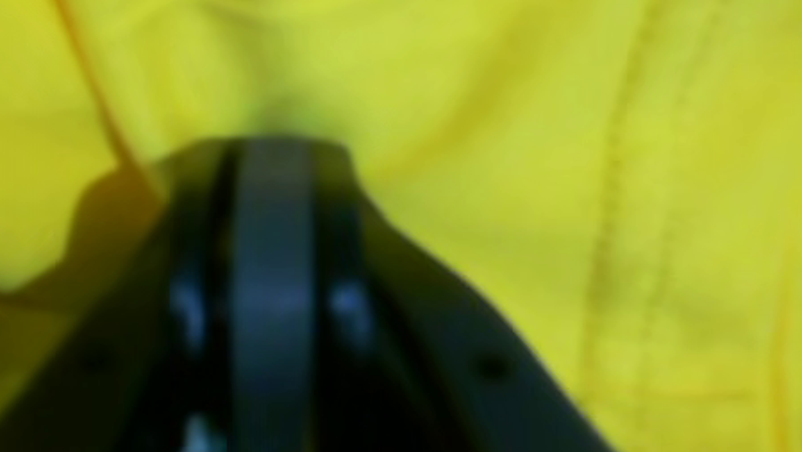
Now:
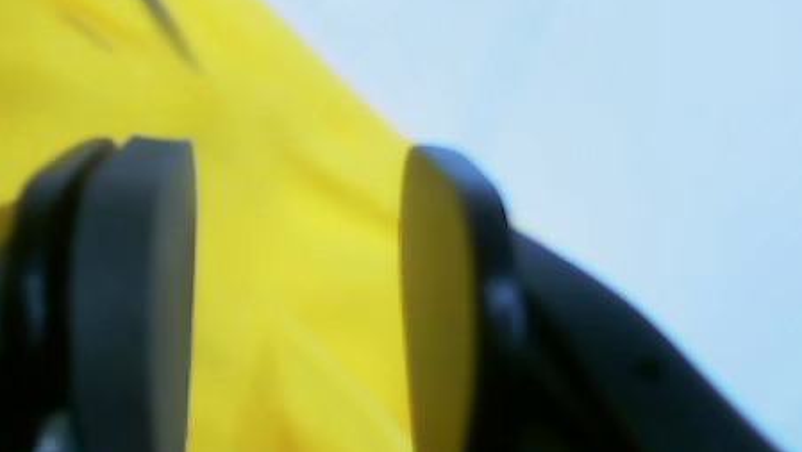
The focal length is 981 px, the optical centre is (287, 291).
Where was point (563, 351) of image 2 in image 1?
on the gripper
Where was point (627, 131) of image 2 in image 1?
out of view
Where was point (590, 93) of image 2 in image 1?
out of view
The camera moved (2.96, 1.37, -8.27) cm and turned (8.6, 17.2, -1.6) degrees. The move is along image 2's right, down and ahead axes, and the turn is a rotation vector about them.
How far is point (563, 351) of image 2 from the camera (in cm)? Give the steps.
In image 1: it moves with the camera, so can't triangulate
Estimated depth ≈ 8.0 cm
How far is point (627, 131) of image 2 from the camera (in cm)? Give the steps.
In image 1: out of view, so can't triangulate
Estimated depth ≈ 30.5 cm
